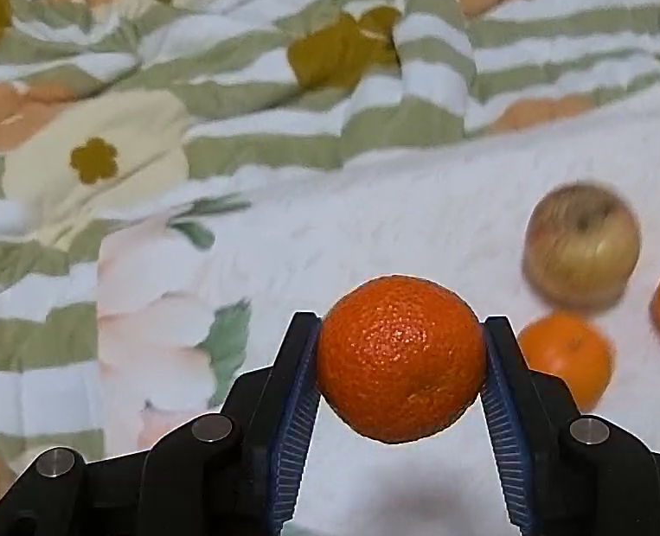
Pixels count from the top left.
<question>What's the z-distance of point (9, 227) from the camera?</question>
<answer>0.608 meters</answer>
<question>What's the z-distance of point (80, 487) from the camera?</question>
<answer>0.072 meters</answer>
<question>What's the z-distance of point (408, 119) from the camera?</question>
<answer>0.576 meters</answer>
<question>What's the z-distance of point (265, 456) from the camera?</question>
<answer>0.080 meters</answer>
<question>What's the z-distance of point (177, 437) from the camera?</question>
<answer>0.082 meters</answer>
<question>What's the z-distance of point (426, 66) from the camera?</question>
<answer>0.618 meters</answer>
